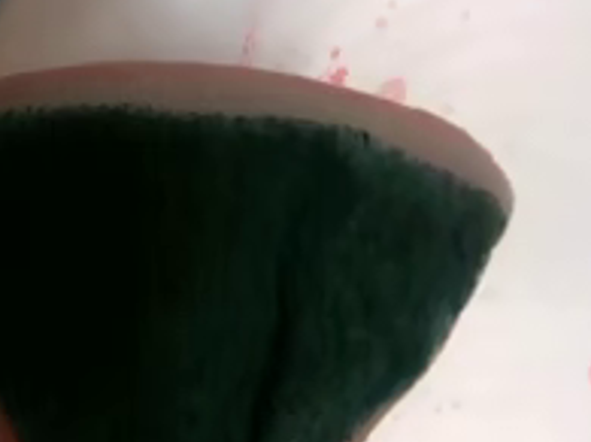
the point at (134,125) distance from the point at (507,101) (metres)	0.09
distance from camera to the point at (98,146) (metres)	0.09
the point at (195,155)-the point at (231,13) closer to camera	point at (195,155)
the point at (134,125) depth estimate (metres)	0.09
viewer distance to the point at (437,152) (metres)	0.16
